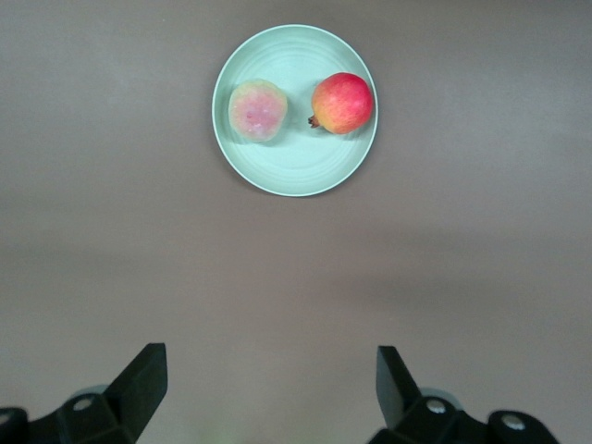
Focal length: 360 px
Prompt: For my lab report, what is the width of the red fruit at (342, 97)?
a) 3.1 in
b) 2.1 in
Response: a

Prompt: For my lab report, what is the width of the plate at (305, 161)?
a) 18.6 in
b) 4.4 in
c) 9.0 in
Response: c

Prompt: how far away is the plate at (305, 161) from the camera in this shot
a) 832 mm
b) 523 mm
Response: b

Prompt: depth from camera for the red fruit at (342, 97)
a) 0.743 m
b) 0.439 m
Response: b

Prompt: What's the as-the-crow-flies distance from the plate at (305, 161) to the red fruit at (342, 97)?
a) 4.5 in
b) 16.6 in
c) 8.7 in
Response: a

